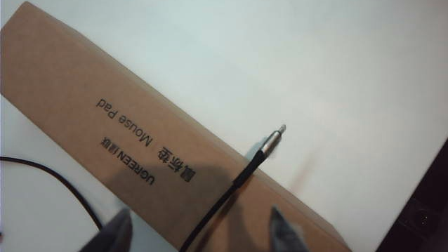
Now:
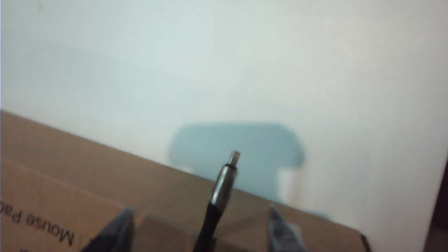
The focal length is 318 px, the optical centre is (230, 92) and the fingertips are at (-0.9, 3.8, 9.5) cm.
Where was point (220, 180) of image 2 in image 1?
[271, 138]
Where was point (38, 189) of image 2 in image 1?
[138, 100]
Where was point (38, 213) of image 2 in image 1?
[130, 117]
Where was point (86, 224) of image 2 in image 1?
[165, 135]
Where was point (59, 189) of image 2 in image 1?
[153, 106]
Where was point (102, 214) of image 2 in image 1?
[179, 133]
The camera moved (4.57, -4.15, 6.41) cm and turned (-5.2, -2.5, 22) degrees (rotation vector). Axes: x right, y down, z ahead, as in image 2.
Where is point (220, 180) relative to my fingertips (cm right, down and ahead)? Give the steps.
Match in image 1: (271, 138)
Lens distortion: small
Without the rotation = (271, 138) rotated by (5.2, 2.5, -22) degrees = (293, 88)
Shift in y = 88 - 180 = -92 px
Pixels from centre = 88 - 92 = -4 px
Depth = (focal length × move down - pixels from centre × move ahead) / shift = (318 × (-4.15) - (-4) × 6.41) / (-92) = (-1319.7 - (-25.64)) / (-92) = -1294.06 / (-92) = 14.1 cm
Right of the camera = (x - centre x) × depth / focal length = (220 - 230) × 14.1 / 318 = -0.4 cm
Down from the camera = (y - centre y) × depth / focal length = (180 - 92) × 14.1 / 318 = 3.9 cm
Offset = (right, down, depth) - fingertips = (-0.4, 3.9, 14.1) - (-0.9, 3.8, 9.5) = (0.5, 0.1, 4.6) cm
Would closing now pinch that exact spot? no
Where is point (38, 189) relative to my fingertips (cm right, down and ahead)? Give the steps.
Match in image 1: (138, 100)
Lens distortion: small
Without the rotation = (138, 100) rotated by (5.2, 2.5, -22) degrees = (157, 103)
Shift in x = 157 - 38 = 119 px
Pixels from centre = 157 - 230 = -73 px
Depth = (focal length × move right - pixels from centre × move ahead) / shift = (318 × 4.57 - (-73) × 6.41) / 119 = (1453.26 - (-467.93)) / 119 = 1921.19 / 119 = 16.1 cm
Right of the camera = (x - centre x) × depth / focal length = (38 - 230) × 16.1 / 318 = -9.7 cm
Down from the camera = (y - centre y) × depth / focal length = (189 - 92) × 16.1 / 318 = 4.9 cm
Offset = (right, down, depth) - fingertips = (-9.7, 4.9, 16.1) - (-0.9, 3.8, 9.5) = (-8.8, 1.1, 6.6) cm
Would closing now pinch that exact spot? no
